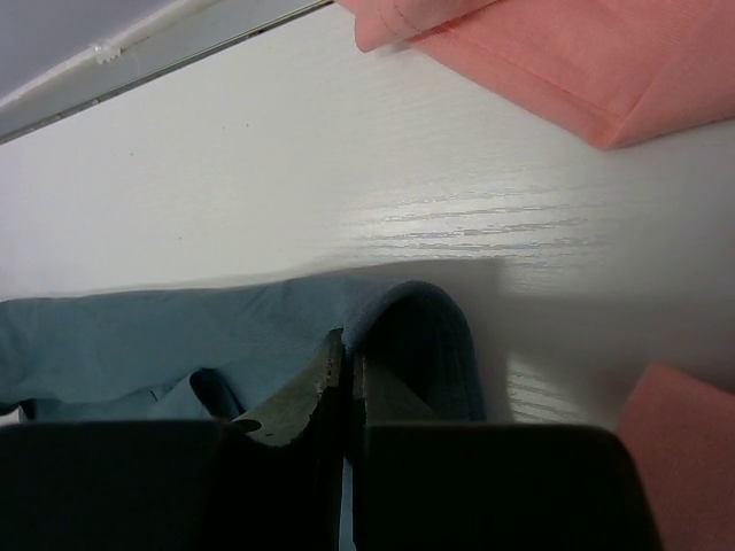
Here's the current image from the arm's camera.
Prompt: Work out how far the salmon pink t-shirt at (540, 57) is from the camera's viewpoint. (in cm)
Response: approx. 12.4 centimetres

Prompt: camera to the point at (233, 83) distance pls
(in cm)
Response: approx. 21.1 centimetres

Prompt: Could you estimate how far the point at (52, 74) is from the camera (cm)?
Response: approx. 35.1 centimetres

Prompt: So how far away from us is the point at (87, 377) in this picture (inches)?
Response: approx. 13.4 inches

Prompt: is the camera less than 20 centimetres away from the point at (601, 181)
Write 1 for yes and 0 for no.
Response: 1

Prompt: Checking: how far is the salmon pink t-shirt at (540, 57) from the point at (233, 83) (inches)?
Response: approx. 5.7 inches

